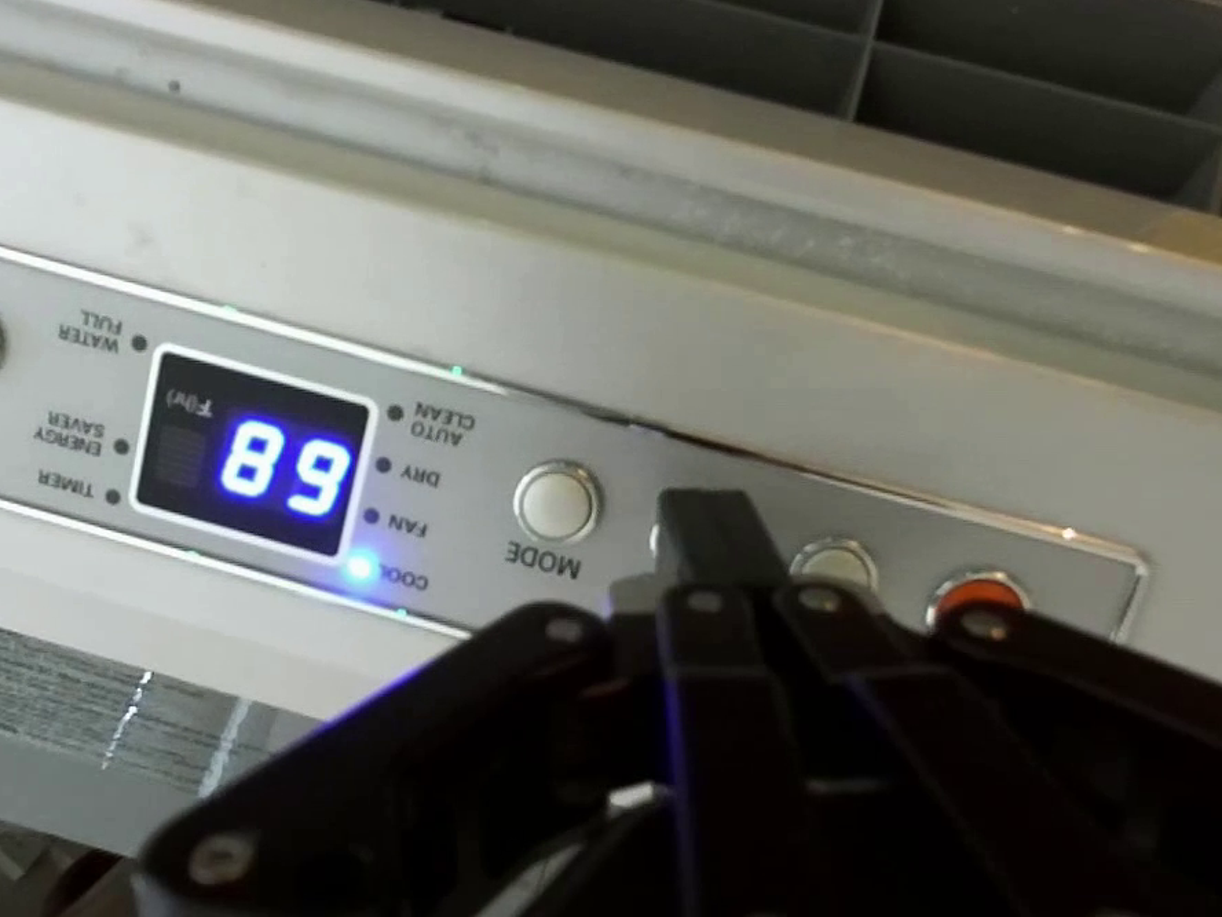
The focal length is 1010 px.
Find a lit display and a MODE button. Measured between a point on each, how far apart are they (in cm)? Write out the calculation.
Lit display: at (256, 456), depth: about 18.7 cm
MODE button: at (555, 501), depth: about 18.2 cm
Offset in the image plane: about 5.6 cm
Depth offset = 18.7 - 18.2 = 0.5 cm
Total distance = sqrt(offset in the image plane^2 + depth offset^2) = sqrt(5.6^2 + 0.5^2) = 5.6 cm
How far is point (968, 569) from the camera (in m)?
0.179
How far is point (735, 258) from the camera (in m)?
0.182
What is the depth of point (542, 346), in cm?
17.9
